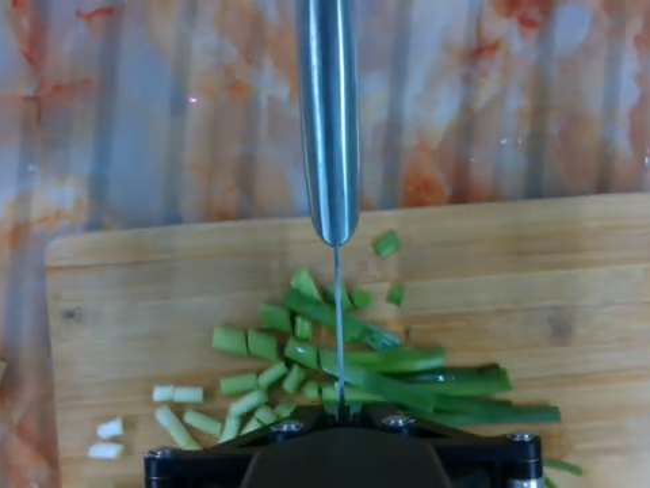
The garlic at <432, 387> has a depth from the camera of 0.321 m.
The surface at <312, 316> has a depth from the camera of 0.320 m.
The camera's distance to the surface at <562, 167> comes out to 0.340 m.
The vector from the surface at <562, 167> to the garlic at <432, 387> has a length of 0.142 m.
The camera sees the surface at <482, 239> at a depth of 0.324 m.
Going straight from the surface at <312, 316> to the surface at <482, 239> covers 0.100 m.
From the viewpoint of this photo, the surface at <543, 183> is 0.340 m away.
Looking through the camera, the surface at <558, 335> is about 0.322 m away.
